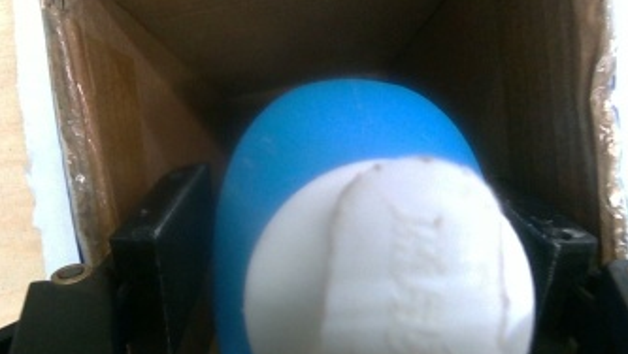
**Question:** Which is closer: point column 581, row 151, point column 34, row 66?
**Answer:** Point column 581, row 151.

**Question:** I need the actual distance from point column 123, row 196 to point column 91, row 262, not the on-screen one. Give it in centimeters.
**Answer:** 1.4 centimetres.

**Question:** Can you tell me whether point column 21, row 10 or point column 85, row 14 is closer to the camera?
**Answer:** Point column 85, row 14.

